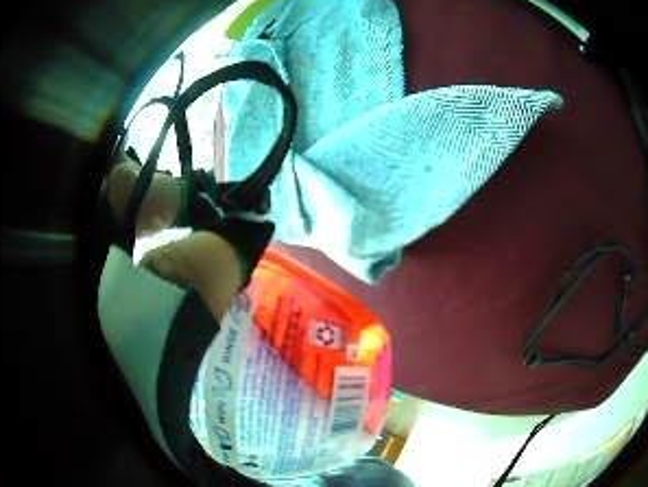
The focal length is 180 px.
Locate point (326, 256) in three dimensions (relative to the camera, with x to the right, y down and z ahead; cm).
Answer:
(0.2, 1.4, 19.2)

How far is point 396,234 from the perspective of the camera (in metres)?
0.09

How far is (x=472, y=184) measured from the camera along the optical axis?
6.0 centimetres

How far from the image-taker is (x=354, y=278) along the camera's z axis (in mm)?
171

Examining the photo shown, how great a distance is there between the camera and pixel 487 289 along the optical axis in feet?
0.26

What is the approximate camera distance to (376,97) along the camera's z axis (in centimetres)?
8.7

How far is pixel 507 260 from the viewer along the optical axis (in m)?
0.07

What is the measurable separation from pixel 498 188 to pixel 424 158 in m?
0.05

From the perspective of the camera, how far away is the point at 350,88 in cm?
9.6

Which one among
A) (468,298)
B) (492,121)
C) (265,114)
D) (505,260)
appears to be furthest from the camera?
(265,114)

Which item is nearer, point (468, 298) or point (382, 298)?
point (468, 298)

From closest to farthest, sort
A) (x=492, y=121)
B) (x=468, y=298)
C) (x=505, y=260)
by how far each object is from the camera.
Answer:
(x=492, y=121)
(x=505, y=260)
(x=468, y=298)

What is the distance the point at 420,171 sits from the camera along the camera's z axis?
0.269 feet

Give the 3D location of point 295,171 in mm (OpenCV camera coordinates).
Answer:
(-25, -56, 136)

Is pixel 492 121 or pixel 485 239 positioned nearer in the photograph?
pixel 492 121

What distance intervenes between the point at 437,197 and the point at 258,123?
17.4 cm

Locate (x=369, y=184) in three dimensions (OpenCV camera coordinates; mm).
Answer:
(27, -37, 106)

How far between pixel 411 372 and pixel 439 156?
0.25 meters

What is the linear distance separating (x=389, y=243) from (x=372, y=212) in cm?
2.2

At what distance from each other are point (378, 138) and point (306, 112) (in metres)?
0.08

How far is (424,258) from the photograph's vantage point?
109mm

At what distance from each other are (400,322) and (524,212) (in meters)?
0.14

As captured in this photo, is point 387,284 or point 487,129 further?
point 387,284
